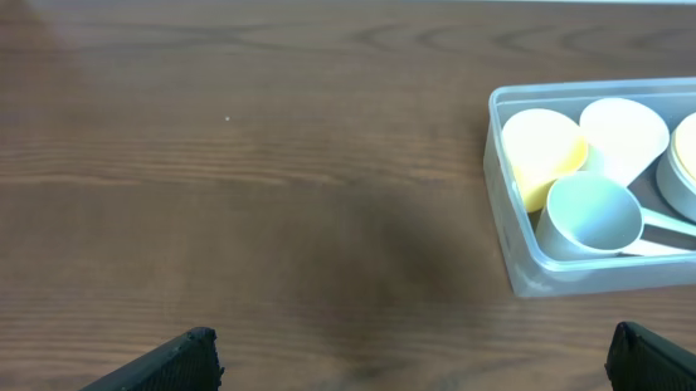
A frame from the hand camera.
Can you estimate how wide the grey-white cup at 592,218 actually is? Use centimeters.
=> ~8.4 centimeters
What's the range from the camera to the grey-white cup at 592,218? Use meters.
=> ~0.365 meters
